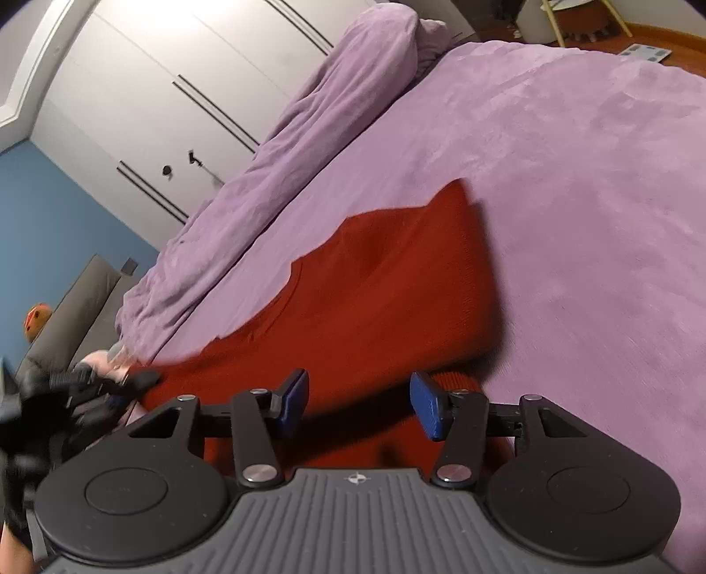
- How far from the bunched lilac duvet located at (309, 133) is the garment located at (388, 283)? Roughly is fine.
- 59 centimeters
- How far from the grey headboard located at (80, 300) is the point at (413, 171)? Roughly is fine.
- 191 centimeters
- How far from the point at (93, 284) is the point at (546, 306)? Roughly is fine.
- 214 centimeters
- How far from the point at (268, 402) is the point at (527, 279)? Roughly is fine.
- 16 centimeters
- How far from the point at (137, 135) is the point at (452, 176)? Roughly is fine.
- 246 centimeters
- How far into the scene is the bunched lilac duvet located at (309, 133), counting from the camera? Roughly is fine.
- 68 centimeters
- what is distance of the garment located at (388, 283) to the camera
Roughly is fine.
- 25 centimeters
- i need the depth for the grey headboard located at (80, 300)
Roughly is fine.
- 137 centimeters
